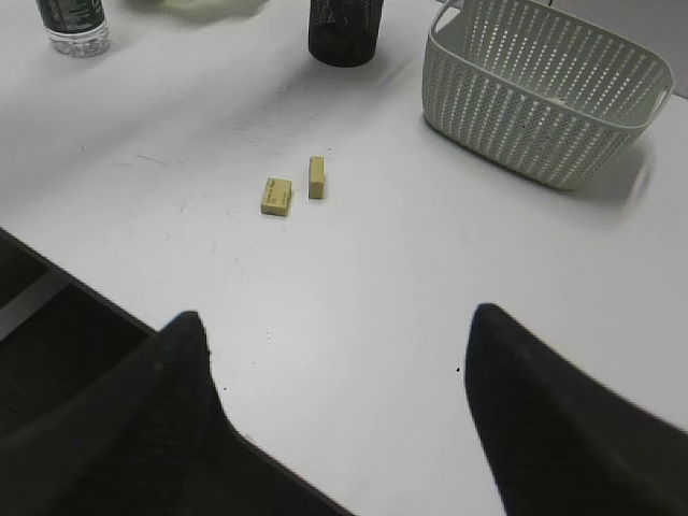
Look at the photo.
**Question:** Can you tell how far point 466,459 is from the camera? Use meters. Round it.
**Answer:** 0.32 m from the camera.

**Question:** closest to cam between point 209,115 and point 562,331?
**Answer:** That's point 562,331.

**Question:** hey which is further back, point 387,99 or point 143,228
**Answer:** Looks like point 387,99.

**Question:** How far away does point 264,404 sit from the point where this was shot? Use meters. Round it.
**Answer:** The depth is 0.33 m.

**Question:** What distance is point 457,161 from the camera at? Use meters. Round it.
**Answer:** About 0.50 m from the camera.

